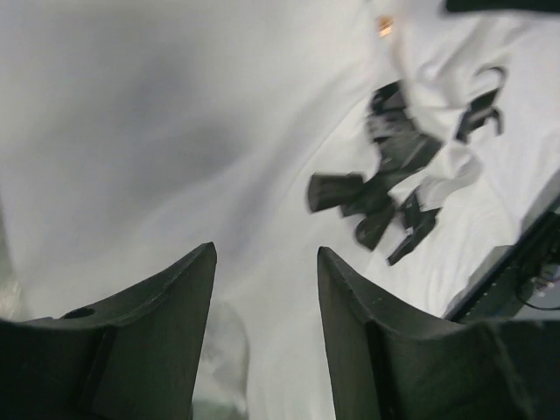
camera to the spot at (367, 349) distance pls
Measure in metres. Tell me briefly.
The spot at (367, 349) is at a depth of 0.066 metres.

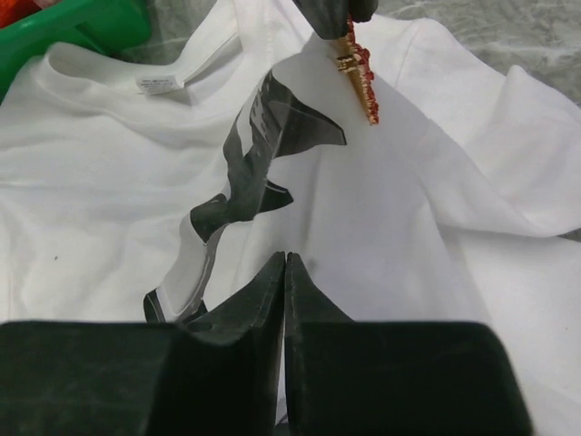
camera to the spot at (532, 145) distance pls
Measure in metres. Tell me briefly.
The spot at (532, 145) is at a depth of 0.216 metres.

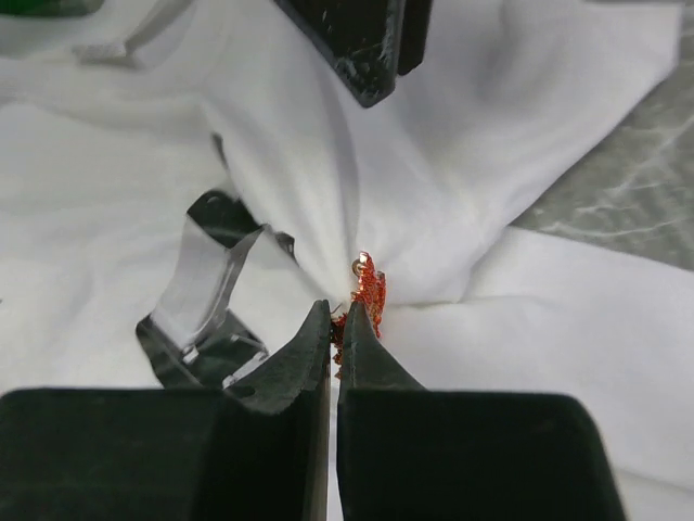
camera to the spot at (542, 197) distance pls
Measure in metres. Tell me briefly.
The spot at (542, 197) is at a depth of 0.245 metres.

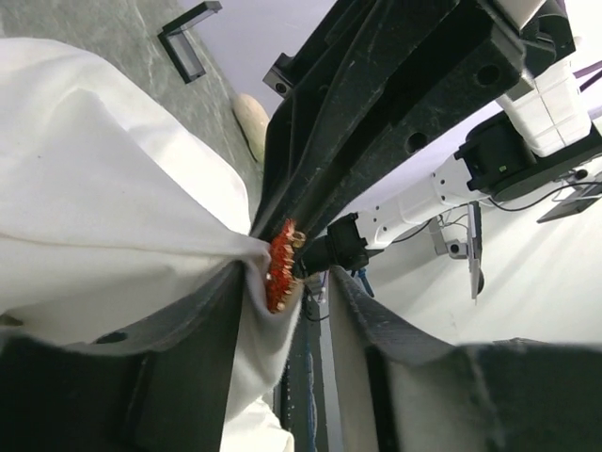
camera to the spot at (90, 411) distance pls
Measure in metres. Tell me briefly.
The spot at (90, 411) is at a depth of 0.050 metres.

